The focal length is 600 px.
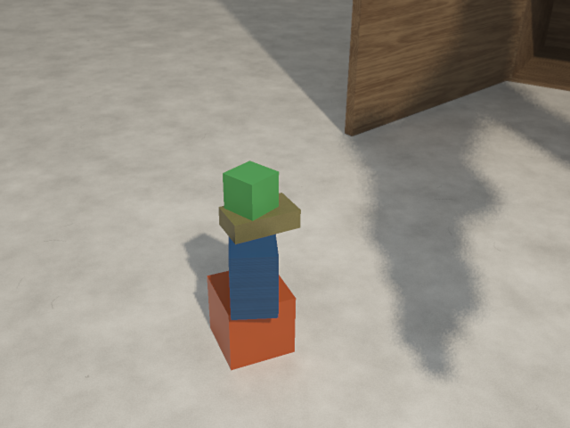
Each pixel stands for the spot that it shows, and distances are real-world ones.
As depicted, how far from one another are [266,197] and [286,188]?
0.932 feet

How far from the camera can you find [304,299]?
0.500 meters

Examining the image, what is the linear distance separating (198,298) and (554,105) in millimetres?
686

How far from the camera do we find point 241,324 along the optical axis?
1.350 ft

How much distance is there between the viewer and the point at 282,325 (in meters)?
0.427

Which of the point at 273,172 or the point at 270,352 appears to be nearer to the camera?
the point at 273,172

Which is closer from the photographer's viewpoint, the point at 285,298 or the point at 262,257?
the point at 262,257

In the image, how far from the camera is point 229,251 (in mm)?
382

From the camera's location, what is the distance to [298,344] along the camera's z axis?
452 millimetres

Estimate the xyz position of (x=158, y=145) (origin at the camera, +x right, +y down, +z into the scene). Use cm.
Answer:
(-16.2, -8.7, 77.5)

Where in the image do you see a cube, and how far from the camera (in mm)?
(250,190), 377 mm

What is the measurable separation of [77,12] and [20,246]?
1.093 metres

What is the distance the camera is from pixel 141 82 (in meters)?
1.005

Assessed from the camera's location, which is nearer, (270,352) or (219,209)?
(219,209)

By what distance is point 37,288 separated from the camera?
0.509 metres

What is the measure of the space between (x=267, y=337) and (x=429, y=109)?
0.584m

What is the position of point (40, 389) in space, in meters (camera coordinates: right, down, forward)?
(-0.166, 0.119, 0.410)

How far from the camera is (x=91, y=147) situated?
76.8cm
